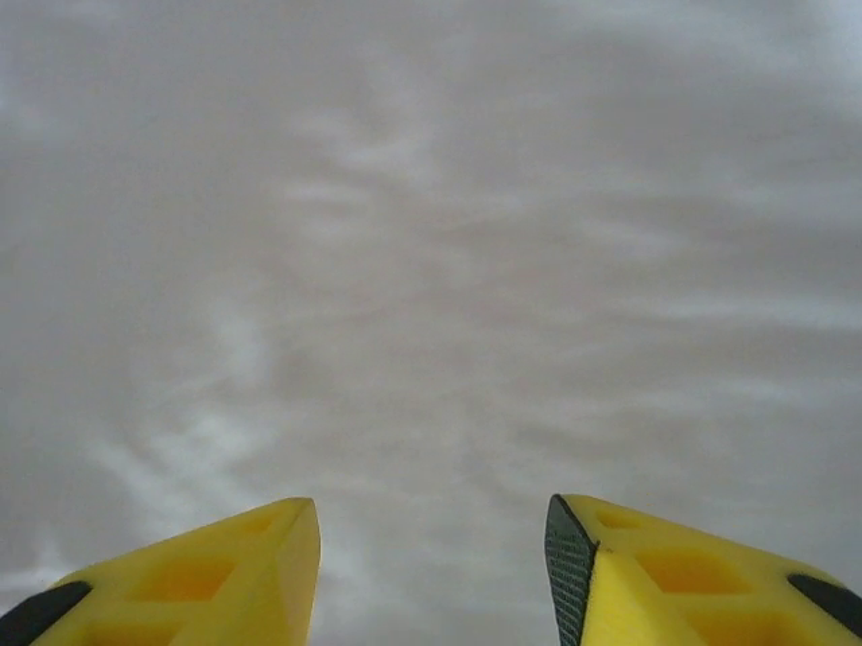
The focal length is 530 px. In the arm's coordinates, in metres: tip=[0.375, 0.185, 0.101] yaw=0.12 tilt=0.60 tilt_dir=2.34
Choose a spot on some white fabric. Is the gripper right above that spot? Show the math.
White fabric: pixel (426, 268)
Spot straight below the gripper: (535, 432)
Offset right in the image ≈ -0.039 m
Offset up in the image ≈ 0.056 m
Image right, in the arm's axes = (cos(yaw), sin(yaw)) = (cos(0.12), sin(0.12)) = (0.993, 0.120)
Image up, in the arm's axes = (-sin(yaw), cos(yaw)) = (-0.120, 0.993)
Move = offset right · image right + offset up · image up = -0.039 · (0.993, 0.120) + 0.056 · (-0.120, 0.993) = (-0.045, 0.051) m
Goal = tip + move = (0.375, 0.185) + (-0.045, 0.051) = (0.330, 0.236) m
Distance to move = √((-0.045)² + 0.051²) = 0.068 m
Lined up (within 0.02 m)? 0.068 ≥ 0.02, so no
